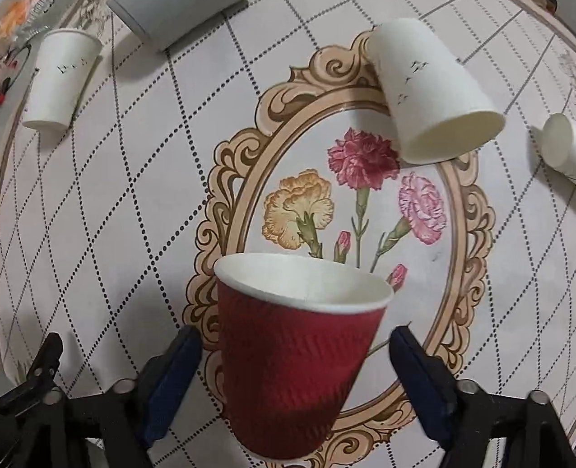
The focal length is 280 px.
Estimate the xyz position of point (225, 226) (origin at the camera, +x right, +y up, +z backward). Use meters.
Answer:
(-0.042, 0.005, -0.187)

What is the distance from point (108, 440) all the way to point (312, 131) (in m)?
0.198

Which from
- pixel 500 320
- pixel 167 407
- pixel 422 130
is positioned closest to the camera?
pixel 167 407

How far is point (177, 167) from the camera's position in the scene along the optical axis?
0.190m

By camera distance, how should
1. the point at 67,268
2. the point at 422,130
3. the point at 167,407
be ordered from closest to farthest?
the point at 167,407
the point at 422,130
the point at 67,268

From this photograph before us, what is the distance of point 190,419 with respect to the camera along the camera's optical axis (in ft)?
0.600

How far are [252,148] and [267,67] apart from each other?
2.80 inches

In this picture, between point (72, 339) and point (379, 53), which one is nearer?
point (379, 53)

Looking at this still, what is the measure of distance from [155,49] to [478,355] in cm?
37.2

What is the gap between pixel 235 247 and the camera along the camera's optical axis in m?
0.186

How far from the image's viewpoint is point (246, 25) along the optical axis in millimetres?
191

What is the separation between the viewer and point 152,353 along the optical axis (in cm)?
18.6

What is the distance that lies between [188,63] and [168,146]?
3.07 inches

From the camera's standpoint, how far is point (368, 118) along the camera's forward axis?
184 millimetres

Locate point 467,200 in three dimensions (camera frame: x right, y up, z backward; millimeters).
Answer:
(135, 28, -178)

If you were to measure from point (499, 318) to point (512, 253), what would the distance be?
55mm

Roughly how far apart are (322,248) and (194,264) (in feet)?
0.292

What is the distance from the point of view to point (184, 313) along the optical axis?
186 mm

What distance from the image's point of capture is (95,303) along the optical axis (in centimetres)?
19.1

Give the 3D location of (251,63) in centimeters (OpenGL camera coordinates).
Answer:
(-2.9, 13.5, -19.0)

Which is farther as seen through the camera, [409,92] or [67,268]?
[67,268]

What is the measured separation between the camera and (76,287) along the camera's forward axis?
0.631 ft

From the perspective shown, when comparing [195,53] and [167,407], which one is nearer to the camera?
[167,407]
